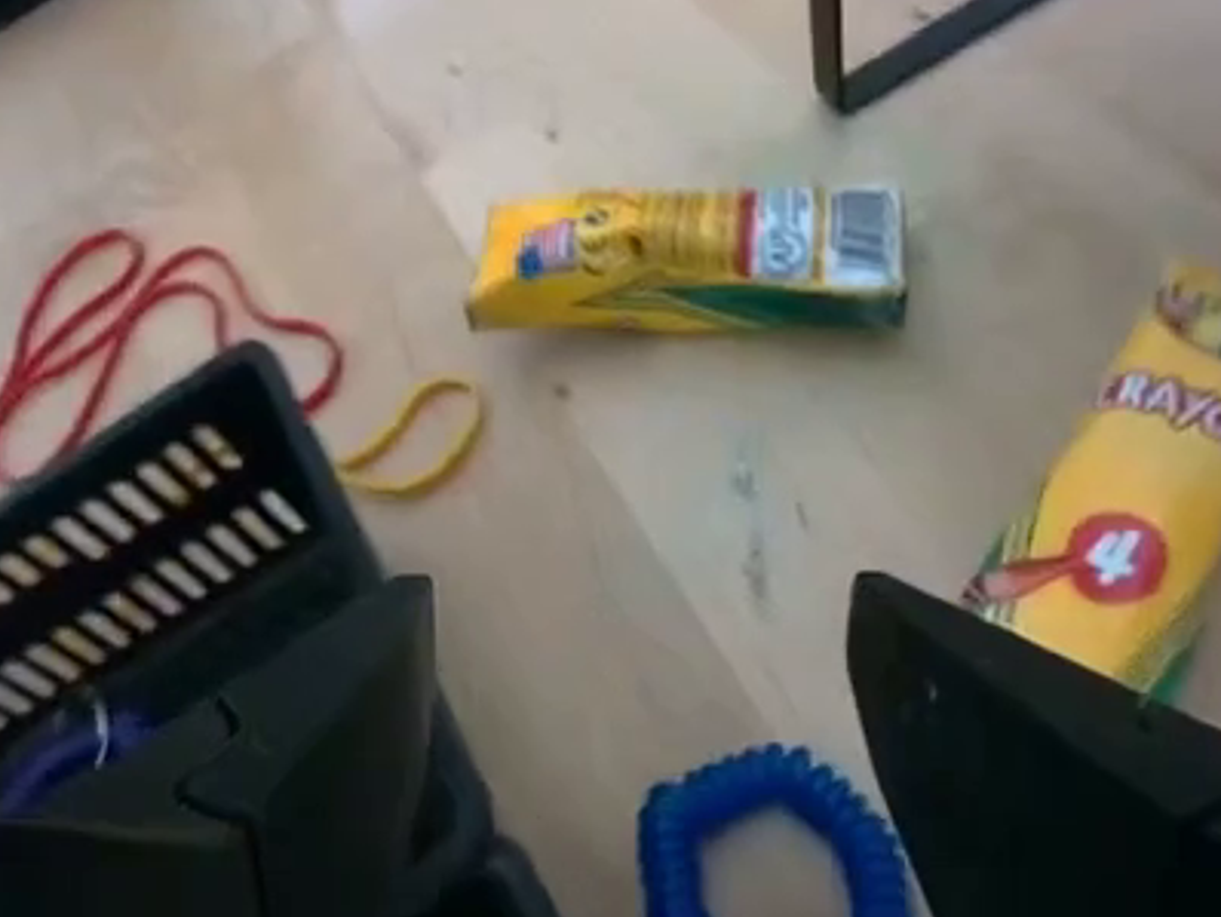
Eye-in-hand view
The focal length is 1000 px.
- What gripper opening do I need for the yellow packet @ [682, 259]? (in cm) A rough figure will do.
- Just about 3 cm.
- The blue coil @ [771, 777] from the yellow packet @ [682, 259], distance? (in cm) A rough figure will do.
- About 11 cm.
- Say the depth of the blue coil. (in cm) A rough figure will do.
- Around 17 cm.
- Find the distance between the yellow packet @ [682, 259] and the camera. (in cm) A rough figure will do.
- The depth is 21 cm.
